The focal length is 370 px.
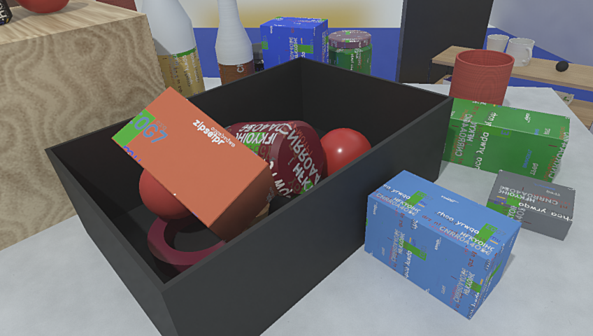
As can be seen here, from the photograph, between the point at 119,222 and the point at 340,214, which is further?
the point at 119,222

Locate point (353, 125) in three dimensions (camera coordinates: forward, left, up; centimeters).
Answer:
(57.2, -8.9, 6.6)

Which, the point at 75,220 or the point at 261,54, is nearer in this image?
the point at 75,220

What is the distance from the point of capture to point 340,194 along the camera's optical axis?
1.104ft

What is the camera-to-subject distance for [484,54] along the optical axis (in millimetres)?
606

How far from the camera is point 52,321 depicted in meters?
0.35

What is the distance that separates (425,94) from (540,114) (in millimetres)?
174

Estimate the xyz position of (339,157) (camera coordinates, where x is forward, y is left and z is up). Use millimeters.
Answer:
(447, -52, 12)

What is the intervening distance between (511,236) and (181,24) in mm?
490

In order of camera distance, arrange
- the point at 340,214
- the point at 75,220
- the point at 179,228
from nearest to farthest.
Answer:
the point at 340,214
the point at 179,228
the point at 75,220

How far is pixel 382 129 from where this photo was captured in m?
0.53

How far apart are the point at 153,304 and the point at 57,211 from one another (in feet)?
0.90

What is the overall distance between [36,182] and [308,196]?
0.34 meters

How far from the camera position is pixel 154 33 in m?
0.52

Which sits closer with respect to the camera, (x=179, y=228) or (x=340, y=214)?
(x=340, y=214)

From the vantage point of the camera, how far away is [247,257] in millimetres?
275

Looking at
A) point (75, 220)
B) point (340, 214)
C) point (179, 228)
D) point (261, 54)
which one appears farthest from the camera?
point (261, 54)

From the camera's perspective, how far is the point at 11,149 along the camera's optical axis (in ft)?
1.33

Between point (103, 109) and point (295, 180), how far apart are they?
26.0 centimetres

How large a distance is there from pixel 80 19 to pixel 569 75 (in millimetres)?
1529

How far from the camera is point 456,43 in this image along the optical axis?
6.436ft

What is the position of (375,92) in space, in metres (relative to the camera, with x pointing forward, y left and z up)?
(0.513, -0.111, 0.106)

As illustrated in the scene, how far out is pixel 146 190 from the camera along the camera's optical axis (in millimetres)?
384
